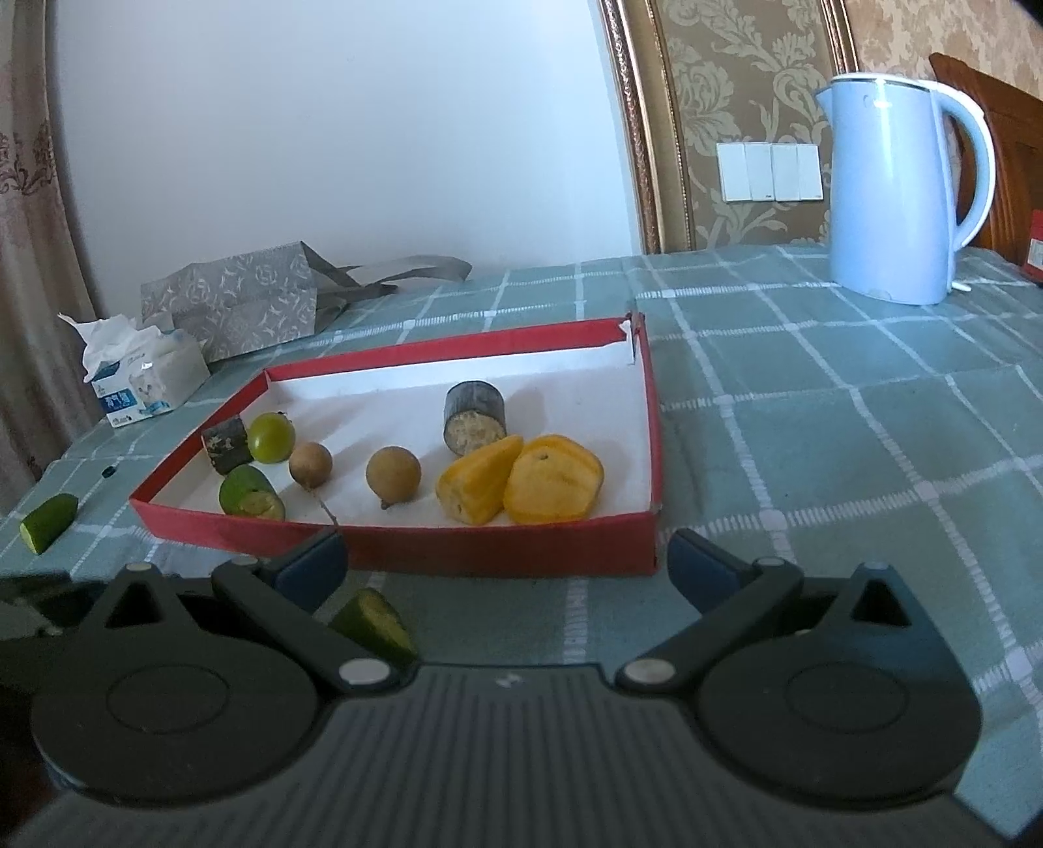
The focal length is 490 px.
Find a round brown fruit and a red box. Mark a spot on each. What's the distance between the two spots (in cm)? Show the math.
Round brown fruit: pixel (392, 469), depth: about 24.8 cm
Red box: pixel (581, 381), depth: about 32.7 cm
Offset across the image: about 12.1 cm
Depth offset = 32.7 - 24.8 = 7.9 cm
Distance = sqrt(offset across the image^2 + depth offset^2) = sqrt(12.1^2 + 7.9^2) = 14.5 cm
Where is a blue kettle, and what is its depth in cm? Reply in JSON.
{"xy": [896, 237], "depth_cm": 33.9}
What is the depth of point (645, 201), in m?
0.628
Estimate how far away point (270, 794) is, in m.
0.033
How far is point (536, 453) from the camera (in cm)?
22.3
